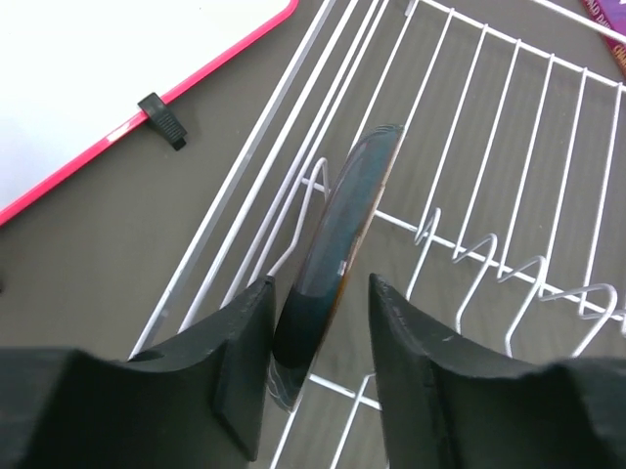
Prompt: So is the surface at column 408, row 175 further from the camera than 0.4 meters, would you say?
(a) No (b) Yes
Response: a

